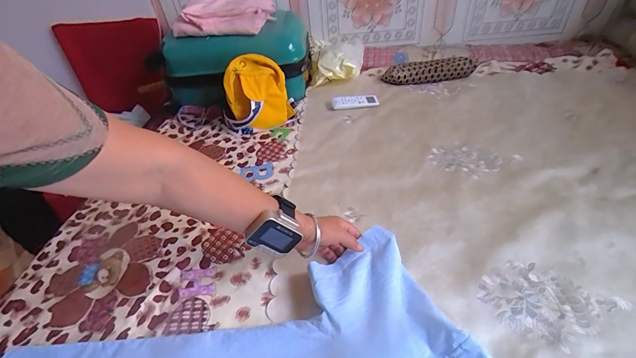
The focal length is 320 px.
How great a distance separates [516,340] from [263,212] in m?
0.376

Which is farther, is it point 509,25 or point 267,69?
point 509,25

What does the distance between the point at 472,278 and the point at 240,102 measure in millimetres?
624

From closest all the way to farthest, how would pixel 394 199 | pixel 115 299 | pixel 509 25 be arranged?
1. pixel 115 299
2. pixel 394 199
3. pixel 509 25

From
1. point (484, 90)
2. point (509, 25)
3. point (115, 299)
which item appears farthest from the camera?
point (509, 25)

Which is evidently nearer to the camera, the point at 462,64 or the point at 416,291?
the point at 416,291

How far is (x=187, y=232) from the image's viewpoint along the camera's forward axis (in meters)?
0.591

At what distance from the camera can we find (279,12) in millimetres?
937

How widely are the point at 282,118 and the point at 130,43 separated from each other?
70.7 centimetres

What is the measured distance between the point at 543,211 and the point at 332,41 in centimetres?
86.2

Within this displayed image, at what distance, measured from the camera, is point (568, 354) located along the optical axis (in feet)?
1.316

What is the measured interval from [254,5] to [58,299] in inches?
30.81

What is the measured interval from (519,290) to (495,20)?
100.1 centimetres

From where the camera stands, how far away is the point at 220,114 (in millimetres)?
927

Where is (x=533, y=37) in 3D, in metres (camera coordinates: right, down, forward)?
(0.782, -0.512, 1.144)

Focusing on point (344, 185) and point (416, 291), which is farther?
point (344, 185)

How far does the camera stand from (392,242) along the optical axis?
0.502m

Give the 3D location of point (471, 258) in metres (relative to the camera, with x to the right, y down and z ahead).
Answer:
(0.249, 0.129, 0.512)

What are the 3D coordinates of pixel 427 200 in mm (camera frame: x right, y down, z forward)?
(220, 43, 635)

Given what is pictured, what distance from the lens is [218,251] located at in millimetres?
551

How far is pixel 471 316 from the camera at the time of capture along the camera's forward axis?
444mm

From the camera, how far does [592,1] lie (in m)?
1.126

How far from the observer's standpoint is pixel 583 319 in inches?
17.01
